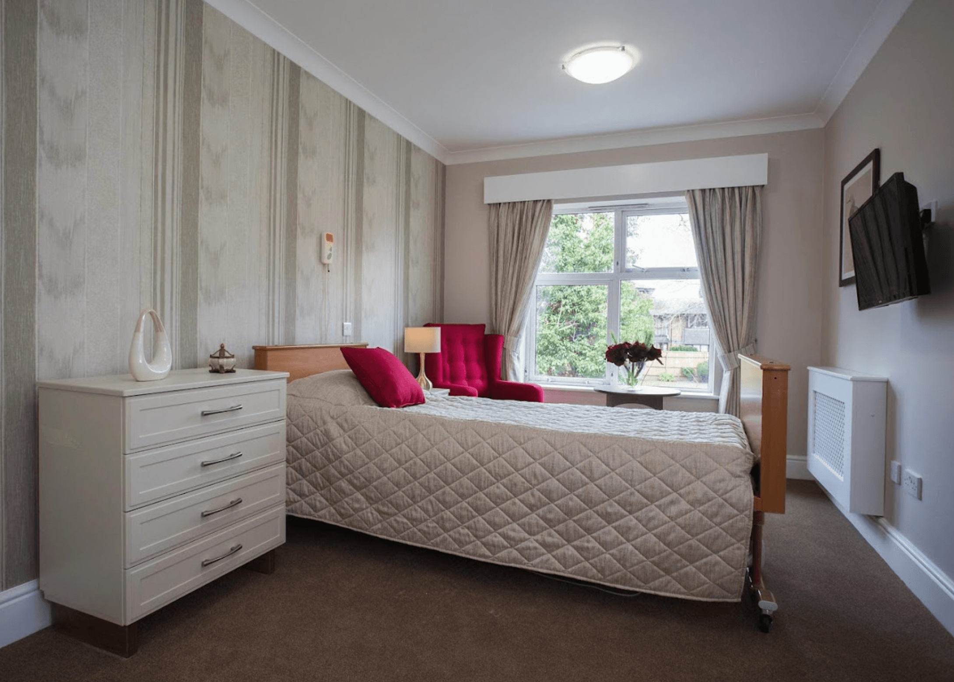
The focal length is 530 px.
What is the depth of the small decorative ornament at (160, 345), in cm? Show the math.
Endpoints: (149, 307), (149, 381)
Real span ≈ 25.2 cm
Span in pixels = 381 - 307 = 74 px
Depth = focal length × real span / span in pixels = 530 × 25.2 / 74 = 180.5 cm
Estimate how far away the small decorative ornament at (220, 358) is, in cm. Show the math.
Endpoints: (222, 342), (222, 373)
Real span ≈ 12.5 cm
Span in pixels = 373 - 342 = 31 px
Depth = focal length × real span / span in pixels = 530 × 12.5 / 31 = 213.7 cm
